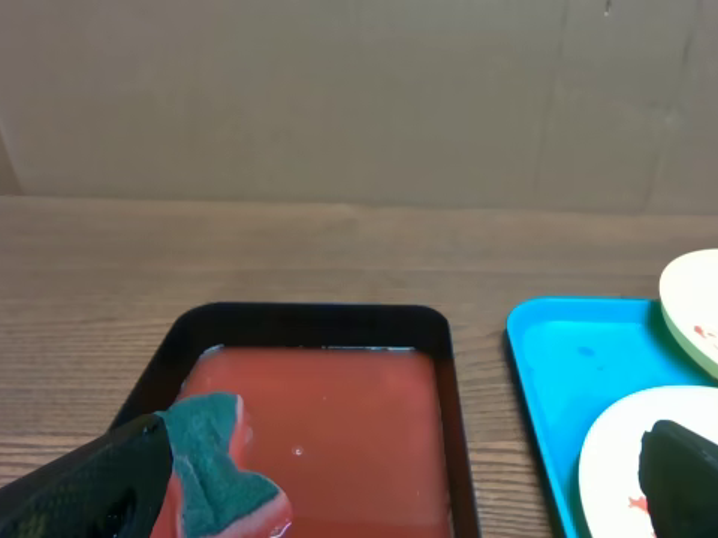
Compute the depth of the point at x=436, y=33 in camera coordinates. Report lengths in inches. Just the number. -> 20.5
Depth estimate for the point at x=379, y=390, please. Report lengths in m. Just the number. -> 0.331
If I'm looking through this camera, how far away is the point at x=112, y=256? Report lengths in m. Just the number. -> 0.515
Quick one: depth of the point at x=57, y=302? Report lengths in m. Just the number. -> 0.443
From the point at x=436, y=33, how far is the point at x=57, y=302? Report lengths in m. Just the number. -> 0.452
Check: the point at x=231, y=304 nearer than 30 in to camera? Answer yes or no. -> Yes
